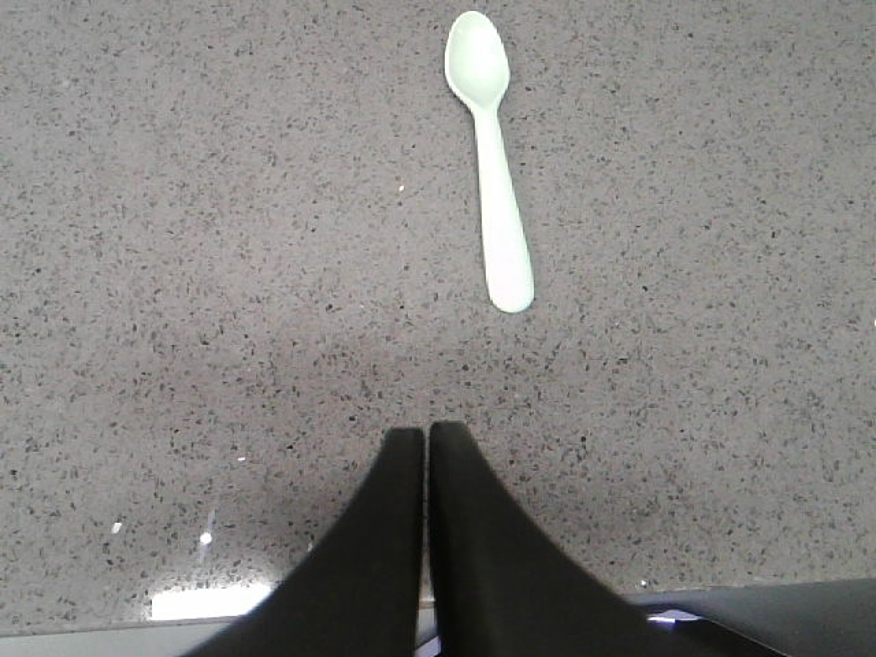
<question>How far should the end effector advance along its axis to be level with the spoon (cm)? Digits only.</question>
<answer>26.0</answer>
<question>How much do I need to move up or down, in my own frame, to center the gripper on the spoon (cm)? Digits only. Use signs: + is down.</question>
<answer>-5.7</answer>
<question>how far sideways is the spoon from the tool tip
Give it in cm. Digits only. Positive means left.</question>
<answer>-3.0</answer>
